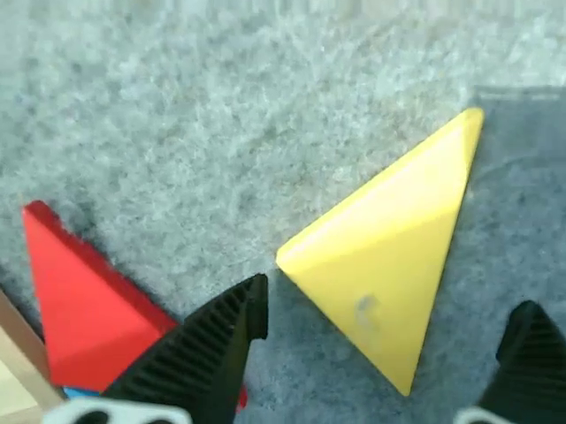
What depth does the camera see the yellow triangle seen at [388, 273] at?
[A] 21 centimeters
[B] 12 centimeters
[B]
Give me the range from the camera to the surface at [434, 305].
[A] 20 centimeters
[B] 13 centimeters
[B]
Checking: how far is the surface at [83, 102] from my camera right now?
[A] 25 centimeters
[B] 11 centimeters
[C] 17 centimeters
[B]
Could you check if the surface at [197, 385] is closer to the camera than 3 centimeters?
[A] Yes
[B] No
[B]
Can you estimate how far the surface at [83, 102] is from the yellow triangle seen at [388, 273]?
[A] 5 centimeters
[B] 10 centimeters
[B]
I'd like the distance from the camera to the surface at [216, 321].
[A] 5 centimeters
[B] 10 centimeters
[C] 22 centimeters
[B]
